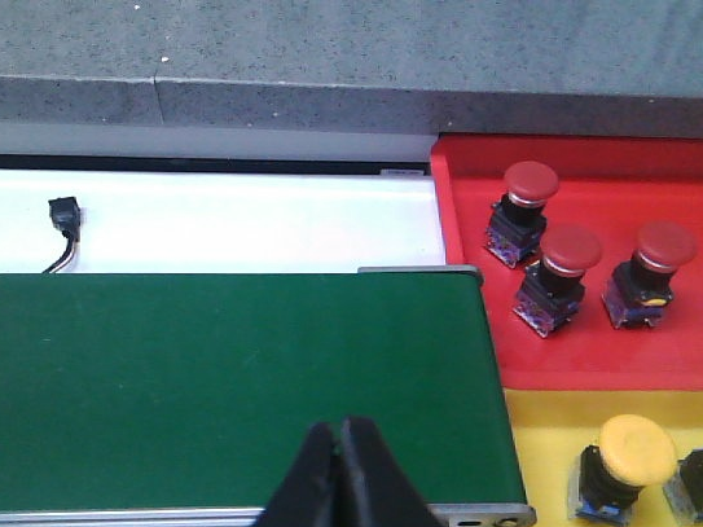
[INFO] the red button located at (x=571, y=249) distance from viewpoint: 40.2cm
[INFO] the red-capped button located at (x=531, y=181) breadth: 3.6cm
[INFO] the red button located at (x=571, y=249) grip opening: 3.6cm
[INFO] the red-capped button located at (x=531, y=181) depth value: 44.3cm
